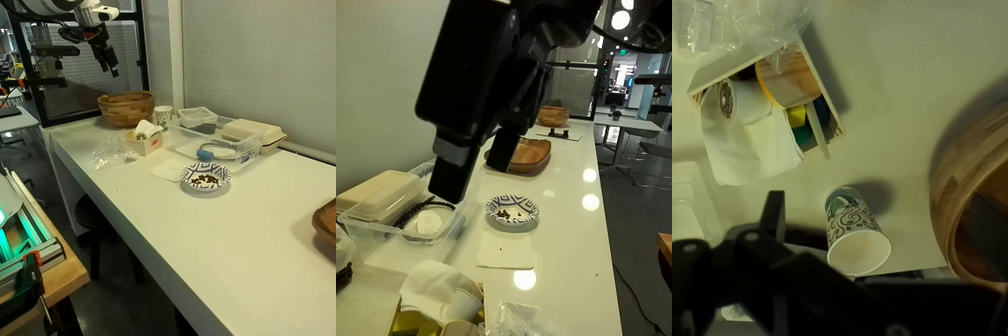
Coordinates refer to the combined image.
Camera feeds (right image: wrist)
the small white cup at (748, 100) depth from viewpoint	36.2 cm
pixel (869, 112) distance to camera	47.1 cm
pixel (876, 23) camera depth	40.2 cm
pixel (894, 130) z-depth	49.6 cm
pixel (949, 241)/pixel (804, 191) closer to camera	pixel (949, 241)
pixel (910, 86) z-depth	46.0 cm
